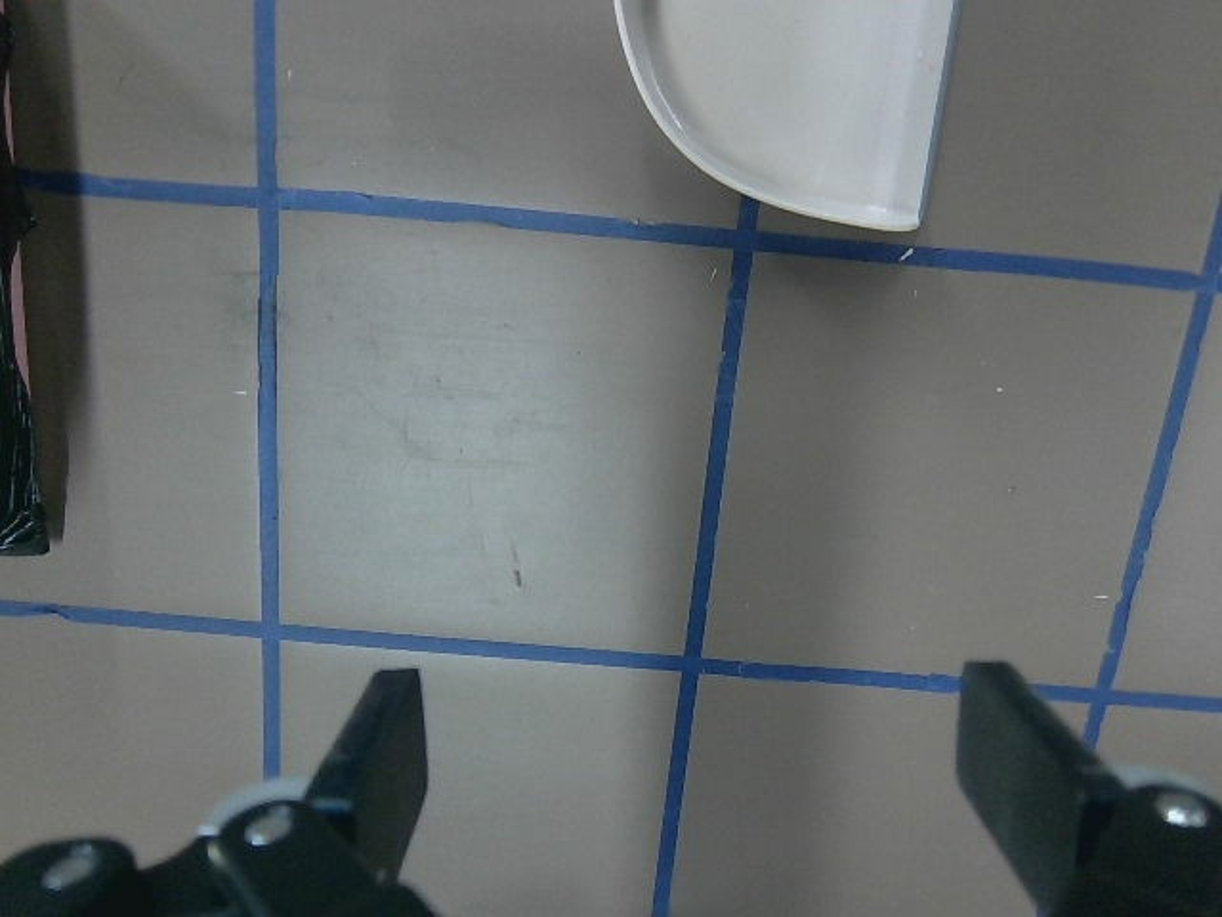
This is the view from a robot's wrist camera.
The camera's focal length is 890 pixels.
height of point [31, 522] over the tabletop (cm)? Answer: It's 2.4 centimetres up.
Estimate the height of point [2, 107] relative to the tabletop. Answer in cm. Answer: Its height is 1.7 centimetres.
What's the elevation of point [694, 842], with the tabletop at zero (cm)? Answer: Its height is 0.0 centimetres.
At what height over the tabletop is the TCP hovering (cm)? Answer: The tips are 32.0 centimetres up.
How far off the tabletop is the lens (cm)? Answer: The camera is at 46.4 centimetres.
